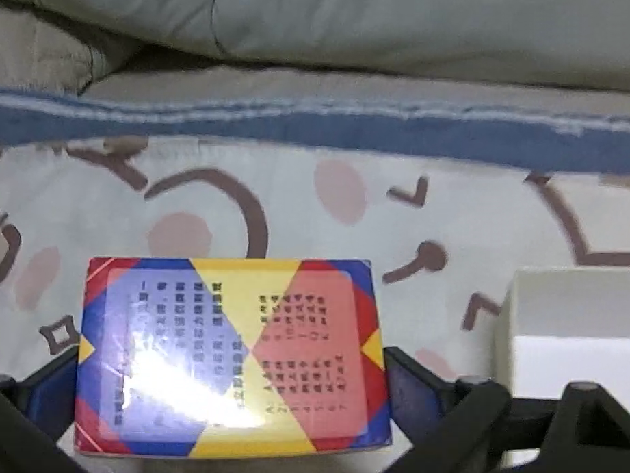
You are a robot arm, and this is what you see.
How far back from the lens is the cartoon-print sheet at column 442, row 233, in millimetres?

The depth is 276mm.

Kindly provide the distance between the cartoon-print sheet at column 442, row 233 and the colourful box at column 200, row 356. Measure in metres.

approx 0.202m

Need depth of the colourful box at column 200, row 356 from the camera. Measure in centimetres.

Approximately 12.0cm.

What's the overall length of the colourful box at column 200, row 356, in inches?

Roughly 3.0in.

